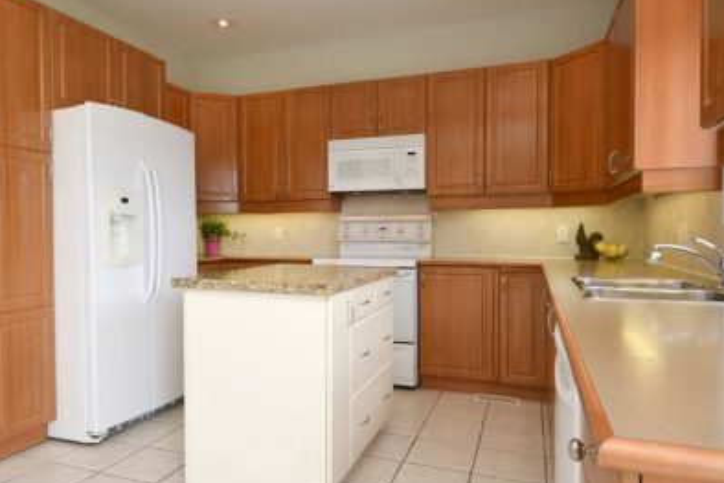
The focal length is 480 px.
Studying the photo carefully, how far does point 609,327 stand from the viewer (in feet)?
3.96

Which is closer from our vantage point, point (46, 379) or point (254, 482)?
point (254, 482)

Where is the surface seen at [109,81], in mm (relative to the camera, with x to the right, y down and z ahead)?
(-1582, -999, 2889)

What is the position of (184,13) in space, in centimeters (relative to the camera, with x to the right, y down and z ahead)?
(-140, -179, 368)

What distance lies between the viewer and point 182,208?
10.3 ft

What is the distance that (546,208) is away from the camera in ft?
12.5

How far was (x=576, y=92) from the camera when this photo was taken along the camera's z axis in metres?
3.41

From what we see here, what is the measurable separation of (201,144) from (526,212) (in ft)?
9.33

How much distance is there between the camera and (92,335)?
8.08 ft

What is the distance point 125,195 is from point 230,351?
4.17ft

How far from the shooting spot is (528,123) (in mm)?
3624

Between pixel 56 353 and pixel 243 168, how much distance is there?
2.28 meters

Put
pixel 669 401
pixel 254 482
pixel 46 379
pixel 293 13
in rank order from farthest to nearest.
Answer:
pixel 293 13 → pixel 46 379 → pixel 254 482 → pixel 669 401

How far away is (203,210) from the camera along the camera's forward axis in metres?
4.30

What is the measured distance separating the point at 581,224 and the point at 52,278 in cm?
354

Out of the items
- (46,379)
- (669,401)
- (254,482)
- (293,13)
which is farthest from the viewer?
(293,13)

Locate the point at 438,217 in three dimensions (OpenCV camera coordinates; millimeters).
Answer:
(628, -204, 4145)

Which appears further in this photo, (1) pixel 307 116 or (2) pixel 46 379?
(1) pixel 307 116

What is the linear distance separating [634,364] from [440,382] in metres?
2.84

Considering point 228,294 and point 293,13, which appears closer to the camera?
point 228,294

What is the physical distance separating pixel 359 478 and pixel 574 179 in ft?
7.99

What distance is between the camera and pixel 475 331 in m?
3.49

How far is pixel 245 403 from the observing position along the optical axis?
1.99m
